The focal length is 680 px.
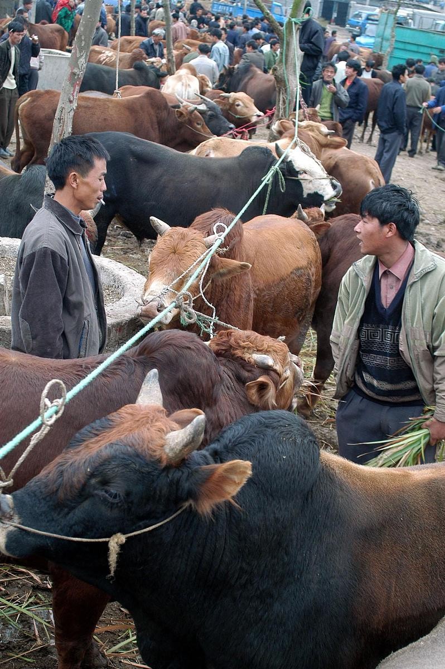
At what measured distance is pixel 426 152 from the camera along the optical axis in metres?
21.3

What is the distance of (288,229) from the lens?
641 cm

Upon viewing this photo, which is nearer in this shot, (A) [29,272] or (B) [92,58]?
(A) [29,272]

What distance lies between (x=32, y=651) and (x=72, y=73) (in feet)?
13.7

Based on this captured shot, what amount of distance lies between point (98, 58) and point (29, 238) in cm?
1651

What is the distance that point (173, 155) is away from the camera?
8.16 meters

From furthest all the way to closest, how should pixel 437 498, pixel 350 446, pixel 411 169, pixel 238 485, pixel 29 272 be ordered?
pixel 411 169
pixel 350 446
pixel 29 272
pixel 437 498
pixel 238 485

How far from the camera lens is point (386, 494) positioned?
8.94 feet

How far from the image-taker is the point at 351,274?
395 cm

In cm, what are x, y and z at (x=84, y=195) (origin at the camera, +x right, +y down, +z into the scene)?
(-74, -74, 361)

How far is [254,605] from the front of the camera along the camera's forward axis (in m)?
2.45

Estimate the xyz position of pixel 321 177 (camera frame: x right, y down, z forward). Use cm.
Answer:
(118, -187, 807)

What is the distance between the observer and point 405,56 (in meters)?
31.0

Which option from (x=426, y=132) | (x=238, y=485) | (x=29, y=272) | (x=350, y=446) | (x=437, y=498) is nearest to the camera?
(x=238, y=485)

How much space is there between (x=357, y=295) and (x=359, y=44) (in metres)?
40.4

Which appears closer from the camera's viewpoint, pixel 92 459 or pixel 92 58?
pixel 92 459

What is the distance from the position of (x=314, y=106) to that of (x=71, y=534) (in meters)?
15.9

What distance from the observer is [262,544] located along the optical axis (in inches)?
95.6

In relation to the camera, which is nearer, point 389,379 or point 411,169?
point 389,379

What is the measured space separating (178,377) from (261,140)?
15.1 meters

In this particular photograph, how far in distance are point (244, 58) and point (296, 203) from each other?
14740 millimetres

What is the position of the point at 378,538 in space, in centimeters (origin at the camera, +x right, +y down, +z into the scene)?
(60, 79, 262)

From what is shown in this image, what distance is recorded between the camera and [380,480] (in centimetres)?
280
